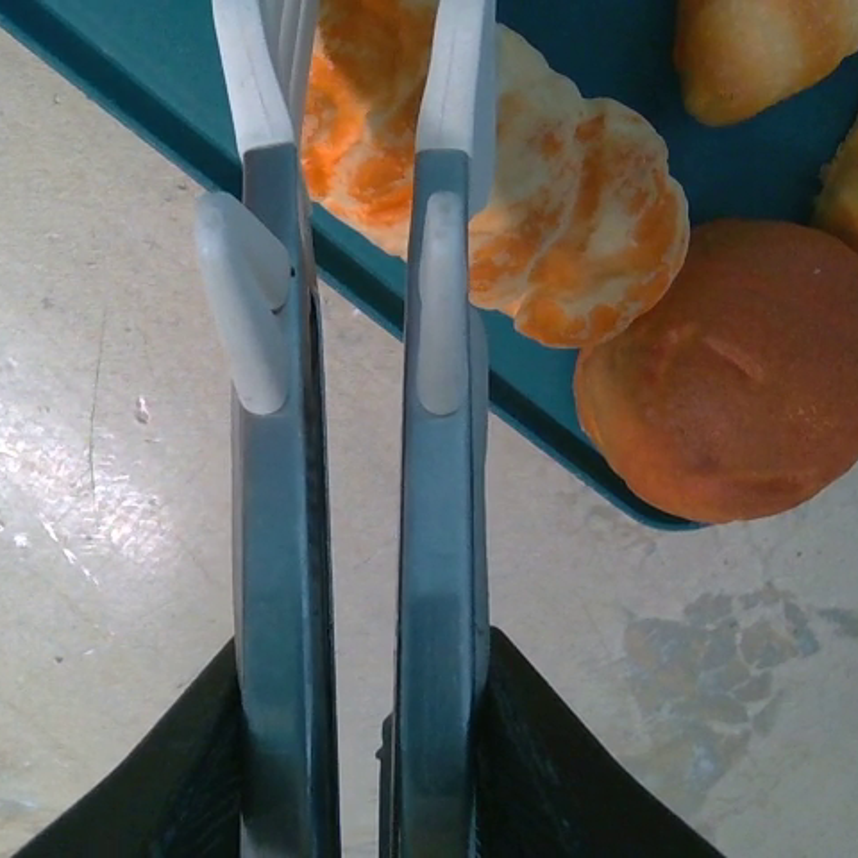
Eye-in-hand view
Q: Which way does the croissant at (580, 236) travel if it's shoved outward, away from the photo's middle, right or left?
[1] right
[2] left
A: 1
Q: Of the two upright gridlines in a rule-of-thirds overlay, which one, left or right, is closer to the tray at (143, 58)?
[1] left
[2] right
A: 1
